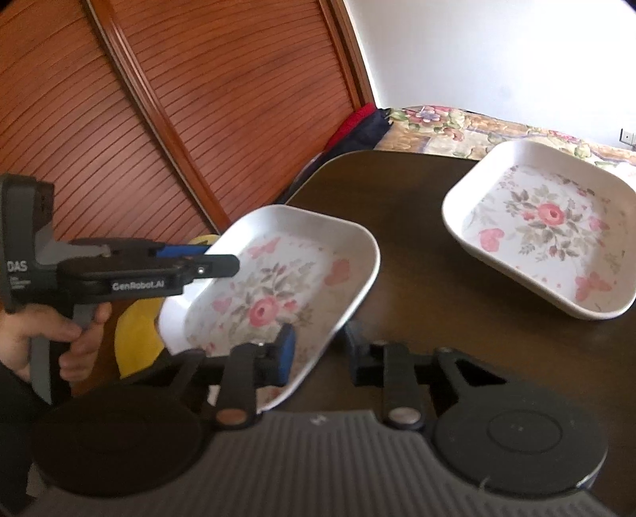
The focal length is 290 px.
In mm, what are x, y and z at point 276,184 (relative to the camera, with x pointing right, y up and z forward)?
(-121, 213, 797)

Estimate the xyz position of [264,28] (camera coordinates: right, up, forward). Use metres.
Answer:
(-0.148, 0.611, 0.583)

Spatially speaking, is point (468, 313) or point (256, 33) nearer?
point (468, 313)

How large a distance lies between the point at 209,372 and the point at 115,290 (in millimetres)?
123

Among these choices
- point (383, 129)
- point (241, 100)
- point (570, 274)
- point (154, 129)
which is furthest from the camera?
point (383, 129)

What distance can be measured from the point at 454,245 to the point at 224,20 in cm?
72.2

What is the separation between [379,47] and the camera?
1.516 metres

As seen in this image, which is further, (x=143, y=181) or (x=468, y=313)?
(x=143, y=181)

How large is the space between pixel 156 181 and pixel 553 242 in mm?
675

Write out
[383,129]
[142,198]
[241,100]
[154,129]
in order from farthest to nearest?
1. [383,129]
2. [241,100]
3. [142,198]
4. [154,129]

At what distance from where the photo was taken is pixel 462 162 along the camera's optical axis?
0.221m

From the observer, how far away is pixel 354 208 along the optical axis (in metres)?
0.233

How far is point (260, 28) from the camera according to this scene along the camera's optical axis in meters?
0.574

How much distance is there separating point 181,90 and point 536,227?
2.149ft

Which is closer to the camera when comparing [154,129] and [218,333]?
[218,333]

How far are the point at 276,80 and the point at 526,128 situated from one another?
86.9cm

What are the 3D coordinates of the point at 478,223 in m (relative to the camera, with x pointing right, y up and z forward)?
(0.107, 0.025, 0.177)

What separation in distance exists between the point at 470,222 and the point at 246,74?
2.203ft

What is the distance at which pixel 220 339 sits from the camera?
16.7cm

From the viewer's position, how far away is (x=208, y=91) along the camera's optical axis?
21.56 inches

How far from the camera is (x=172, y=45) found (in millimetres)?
437

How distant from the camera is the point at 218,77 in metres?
0.553

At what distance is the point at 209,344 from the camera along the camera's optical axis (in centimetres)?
16.5
